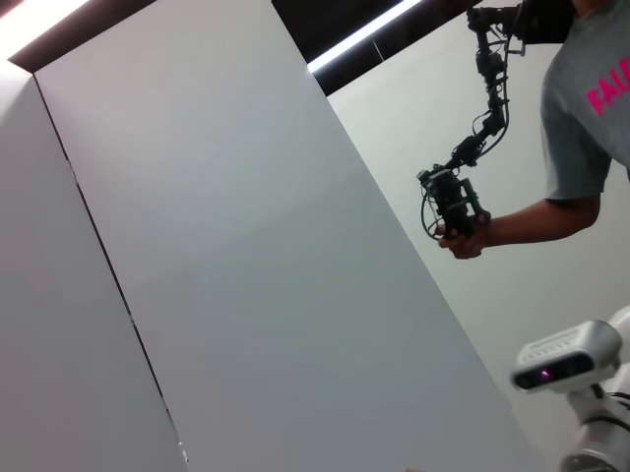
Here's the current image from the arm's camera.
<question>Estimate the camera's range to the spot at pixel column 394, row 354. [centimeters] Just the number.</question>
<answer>77.9</answer>
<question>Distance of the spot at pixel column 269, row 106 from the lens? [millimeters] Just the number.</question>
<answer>891</answer>
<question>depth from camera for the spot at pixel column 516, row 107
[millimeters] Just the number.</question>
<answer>2604</answer>
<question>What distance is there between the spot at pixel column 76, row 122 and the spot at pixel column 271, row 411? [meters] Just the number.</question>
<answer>0.562</answer>
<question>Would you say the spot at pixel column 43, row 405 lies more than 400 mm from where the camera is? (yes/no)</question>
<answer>yes</answer>
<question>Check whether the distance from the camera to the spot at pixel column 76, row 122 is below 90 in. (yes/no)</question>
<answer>yes</answer>
